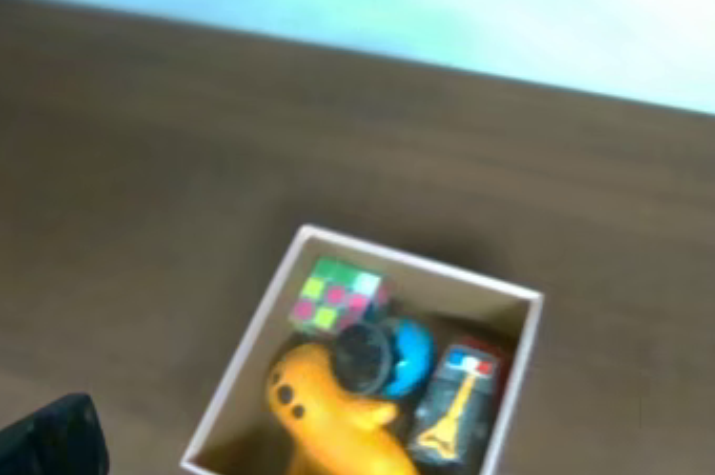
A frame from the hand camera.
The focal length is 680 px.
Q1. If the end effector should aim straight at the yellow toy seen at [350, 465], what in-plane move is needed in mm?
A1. The offset is 57 mm left and 294 mm down.

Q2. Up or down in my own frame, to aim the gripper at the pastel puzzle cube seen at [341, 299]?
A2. To aim directly at the pastel puzzle cube seen at [341, 299], the end effector must shift, in its own frame, down.

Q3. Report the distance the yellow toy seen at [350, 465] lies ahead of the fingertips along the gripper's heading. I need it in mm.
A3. Around 267 mm forward.

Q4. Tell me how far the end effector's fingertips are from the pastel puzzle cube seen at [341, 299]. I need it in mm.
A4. It's 447 mm.

